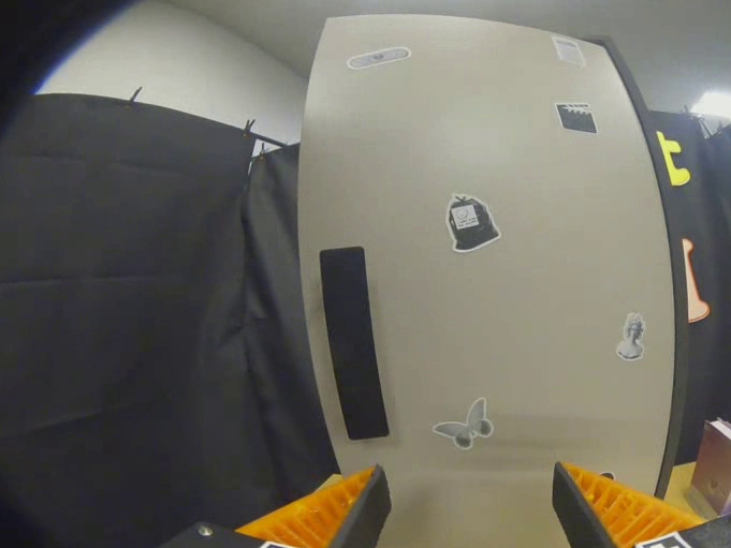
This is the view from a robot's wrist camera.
From the lens, the spot at pixel (251, 150) is about 1.331 metres away.
The estimated depth of the spot at pixel (721, 172) from the camera is 0.626 metres.
The z-distance from the camera to the spot at pixel (206, 368) is 0.935 metres.
